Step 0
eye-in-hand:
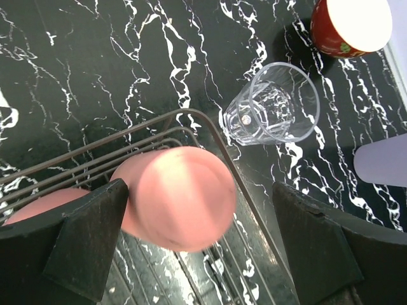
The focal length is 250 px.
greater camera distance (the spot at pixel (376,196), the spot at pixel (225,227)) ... the spot at pixel (376,196)
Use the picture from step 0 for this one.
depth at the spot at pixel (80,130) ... 0.27 m
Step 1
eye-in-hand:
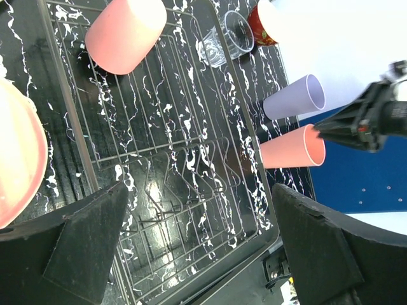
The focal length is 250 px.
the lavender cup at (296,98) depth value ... 0.56 m
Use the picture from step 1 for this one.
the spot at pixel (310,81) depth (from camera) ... 0.58 m
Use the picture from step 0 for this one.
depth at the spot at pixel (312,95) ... 0.27 m
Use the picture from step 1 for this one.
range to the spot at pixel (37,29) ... 0.33 m
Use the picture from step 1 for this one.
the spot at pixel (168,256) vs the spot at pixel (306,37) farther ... the spot at pixel (306,37)
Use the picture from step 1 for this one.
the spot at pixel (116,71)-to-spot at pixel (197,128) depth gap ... 0.12 m
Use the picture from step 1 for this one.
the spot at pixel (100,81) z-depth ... 0.37 m
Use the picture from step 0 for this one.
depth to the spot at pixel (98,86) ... 0.28 m
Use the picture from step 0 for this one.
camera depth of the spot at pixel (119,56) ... 0.29 m
